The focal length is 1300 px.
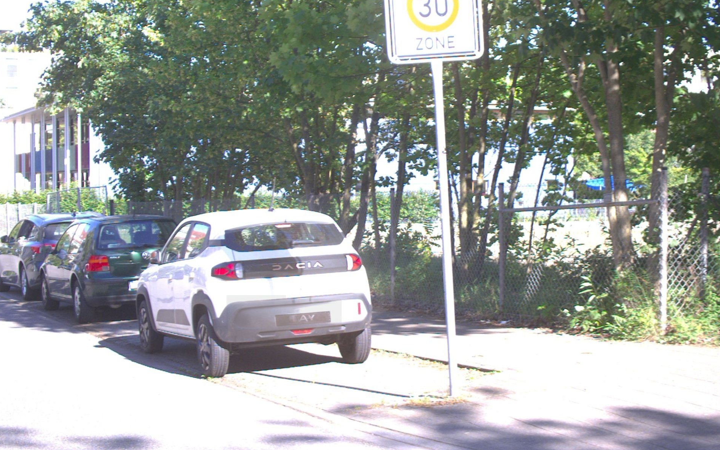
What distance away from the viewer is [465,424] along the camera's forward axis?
8.66 m

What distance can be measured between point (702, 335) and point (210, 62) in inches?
585

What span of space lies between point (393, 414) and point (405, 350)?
146 inches

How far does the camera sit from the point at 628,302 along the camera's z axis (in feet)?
42.7

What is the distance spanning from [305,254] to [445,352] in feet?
5.97

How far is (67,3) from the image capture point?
29.2m

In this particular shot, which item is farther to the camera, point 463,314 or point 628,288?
point 463,314

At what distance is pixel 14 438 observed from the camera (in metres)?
8.66

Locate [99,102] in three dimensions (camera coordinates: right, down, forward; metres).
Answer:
(-5.99, -2.80, 29.81)

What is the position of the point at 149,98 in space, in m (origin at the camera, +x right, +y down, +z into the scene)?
(-4.59, -2.73, 28.20)

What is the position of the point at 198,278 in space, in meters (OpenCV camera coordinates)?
(-1.51, 0.50, 12.15)

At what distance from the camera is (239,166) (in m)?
26.8

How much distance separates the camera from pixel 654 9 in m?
11.3

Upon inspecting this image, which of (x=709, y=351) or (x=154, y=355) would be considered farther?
(x=154, y=355)

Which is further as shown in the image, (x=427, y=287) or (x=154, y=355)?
(x=427, y=287)

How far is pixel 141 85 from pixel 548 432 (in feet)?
68.2

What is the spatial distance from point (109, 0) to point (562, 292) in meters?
16.9

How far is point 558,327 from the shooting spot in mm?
13592

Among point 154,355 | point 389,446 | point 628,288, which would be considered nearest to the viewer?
point 389,446

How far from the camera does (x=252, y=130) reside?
23670mm

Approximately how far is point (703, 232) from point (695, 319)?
2775 millimetres

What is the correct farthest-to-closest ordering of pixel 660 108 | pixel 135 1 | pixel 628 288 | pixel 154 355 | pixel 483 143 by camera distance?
1. pixel 135 1
2. pixel 483 143
3. pixel 660 108
4. pixel 154 355
5. pixel 628 288

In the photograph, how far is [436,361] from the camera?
11891 millimetres
